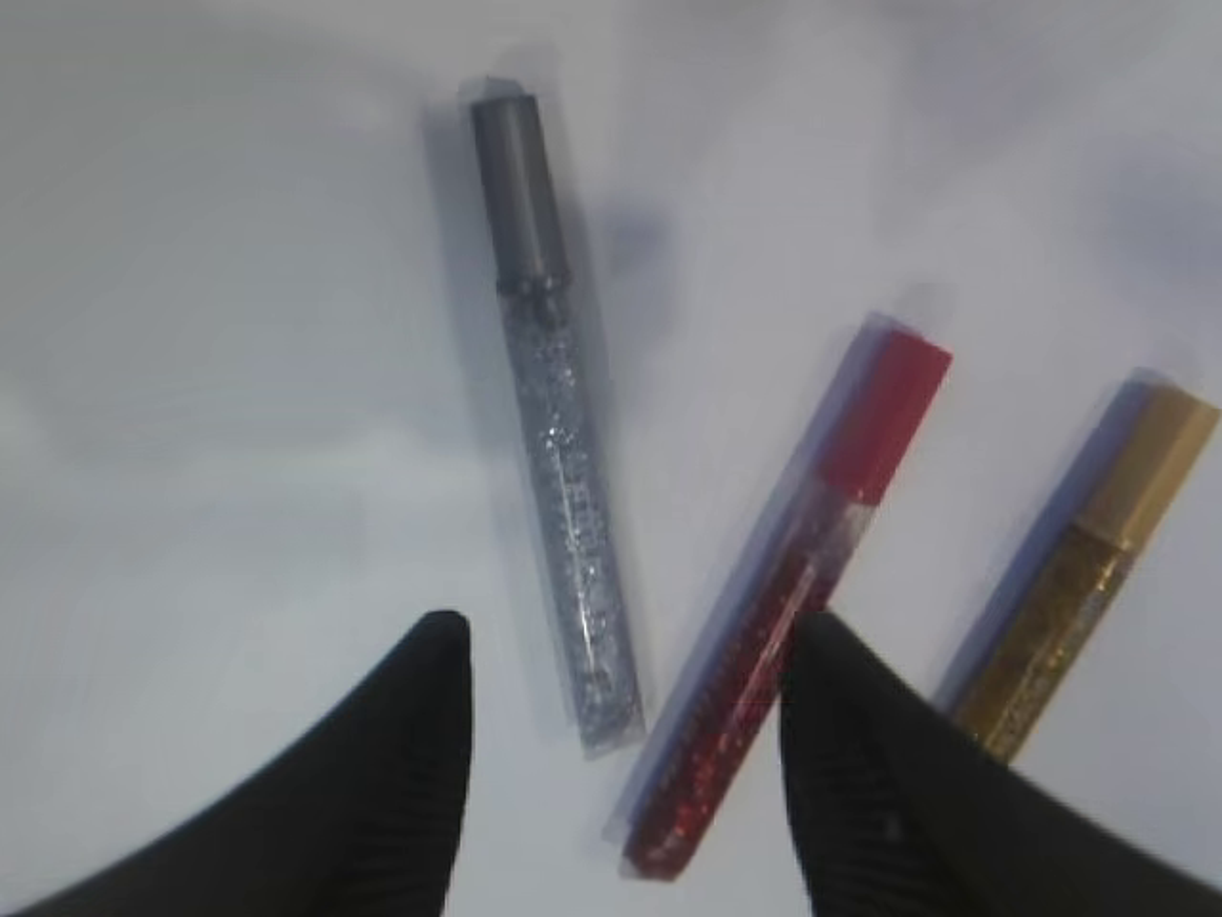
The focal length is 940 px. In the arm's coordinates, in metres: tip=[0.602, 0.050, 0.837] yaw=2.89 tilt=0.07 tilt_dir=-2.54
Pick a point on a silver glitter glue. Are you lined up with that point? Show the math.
Silver glitter glue: at (556, 430)
Going straight down, the gripper lands at: (611, 485)
Error right in the picture ≈ -0.010 m
Error up in the picture ≈ 0.012 m
Picture right, in the arm's axes = (cos(yaw), sin(yaw)) = (cos(2.89), sin(2.89)) = (-0.969, 0.249)
Picture up, in the arm's axes = (-sin(yaw), cos(yaw)) = (-0.249, -0.969)
Move = error right * picture right + error up * picture up = -0.010 * (-0.969, 0.249) + 0.012 * (-0.249, -0.969) = (0.007, -0.014) m
New position = tip + move = (0.602, 0.050) + (0.007, -0.014) = (0.609, 0.036) m
Distance to move = sqrt(0.007^2 + (-0.014)^2) = 0.016 m
Lined up (within 0.02 m)? 0.016 < 0.02, so yes
